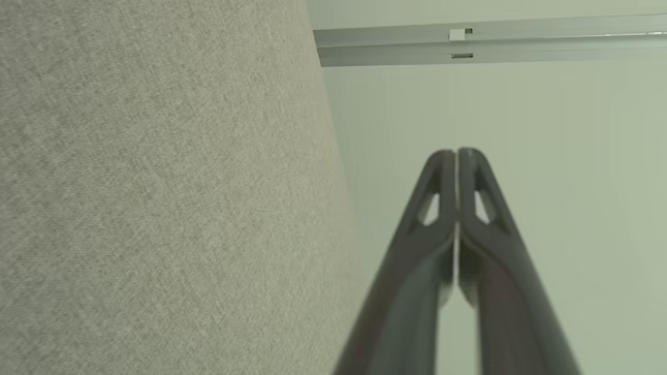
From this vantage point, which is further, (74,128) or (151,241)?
(151,241)

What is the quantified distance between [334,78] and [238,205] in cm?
54.9

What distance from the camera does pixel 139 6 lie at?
214 millimetres

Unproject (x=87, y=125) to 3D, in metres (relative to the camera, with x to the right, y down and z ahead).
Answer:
(-0.088, -0.024, 0.194)

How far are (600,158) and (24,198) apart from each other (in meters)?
0.797

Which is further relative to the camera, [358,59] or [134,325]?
[358,59]

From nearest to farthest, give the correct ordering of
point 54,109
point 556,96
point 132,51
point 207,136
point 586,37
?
point 54,109
point 132,51
point 207,136
point 586,37
point 556,96

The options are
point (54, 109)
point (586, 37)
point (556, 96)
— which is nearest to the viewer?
point (54, 109)

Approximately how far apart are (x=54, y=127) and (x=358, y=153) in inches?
28.30

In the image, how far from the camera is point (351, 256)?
1.712 feet

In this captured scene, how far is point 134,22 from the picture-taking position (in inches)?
8.32

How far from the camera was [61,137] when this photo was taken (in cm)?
18.5

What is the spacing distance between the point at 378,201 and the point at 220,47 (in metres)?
0.698

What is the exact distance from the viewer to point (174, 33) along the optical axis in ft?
0.769

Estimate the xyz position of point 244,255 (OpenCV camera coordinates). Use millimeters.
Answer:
(-49, 39, 301)

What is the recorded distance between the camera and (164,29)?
8.98 inches

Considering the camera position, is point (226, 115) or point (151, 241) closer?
point (151, 241)

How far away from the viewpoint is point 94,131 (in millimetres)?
197

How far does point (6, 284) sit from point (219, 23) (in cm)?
15.9

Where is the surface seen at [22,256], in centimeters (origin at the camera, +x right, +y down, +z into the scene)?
(-9.8, 2.1, 17.6)

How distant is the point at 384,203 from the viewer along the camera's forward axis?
3.093 ft

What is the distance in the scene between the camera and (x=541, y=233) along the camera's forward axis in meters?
0.874
